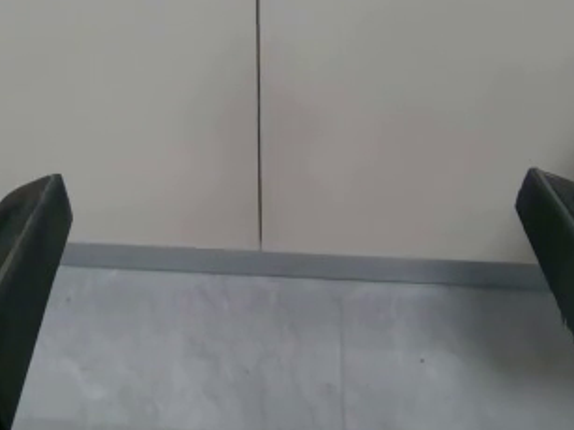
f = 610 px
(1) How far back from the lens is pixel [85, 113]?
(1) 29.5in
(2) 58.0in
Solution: 1
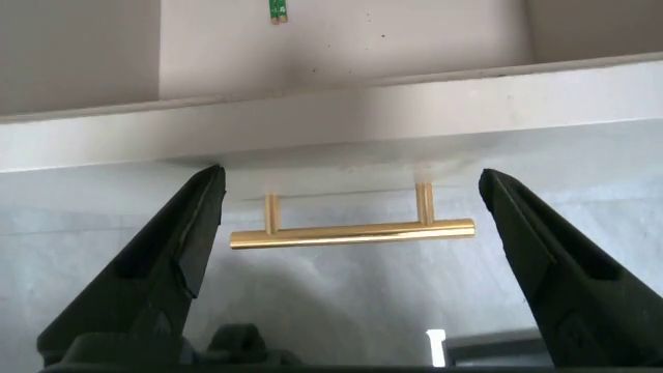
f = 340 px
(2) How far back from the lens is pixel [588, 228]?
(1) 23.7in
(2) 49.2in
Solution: 1
